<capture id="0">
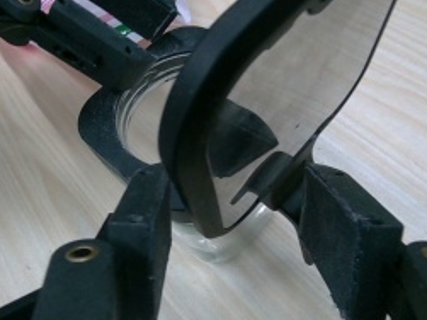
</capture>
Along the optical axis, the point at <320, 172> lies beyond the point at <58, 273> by 0.031m.
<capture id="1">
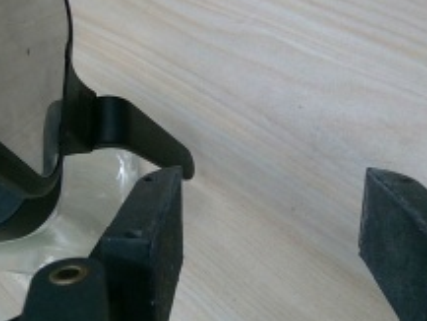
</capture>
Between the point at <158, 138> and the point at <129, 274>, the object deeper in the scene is the point at <158, 138>.
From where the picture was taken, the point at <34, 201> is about 0.140m away.
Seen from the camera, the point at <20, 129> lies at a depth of 0.104m.
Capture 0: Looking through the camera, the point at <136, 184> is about 0.091m away.
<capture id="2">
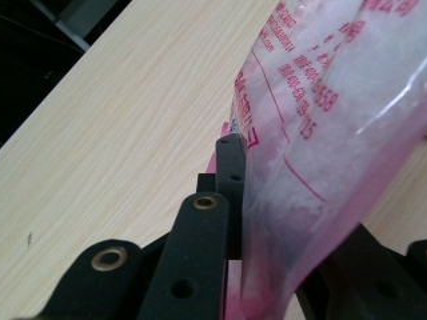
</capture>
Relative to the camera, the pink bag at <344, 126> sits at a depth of 0.054m.
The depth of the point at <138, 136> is 0.294m.
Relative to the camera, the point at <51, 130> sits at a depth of 0.392m.
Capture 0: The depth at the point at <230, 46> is 0.072m.
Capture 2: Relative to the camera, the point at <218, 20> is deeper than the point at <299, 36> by 0.219m.
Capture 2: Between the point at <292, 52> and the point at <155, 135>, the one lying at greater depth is the point at <155, 135>.
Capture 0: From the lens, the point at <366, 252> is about 0.072m away.
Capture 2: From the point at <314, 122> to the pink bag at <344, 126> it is 0.007m.
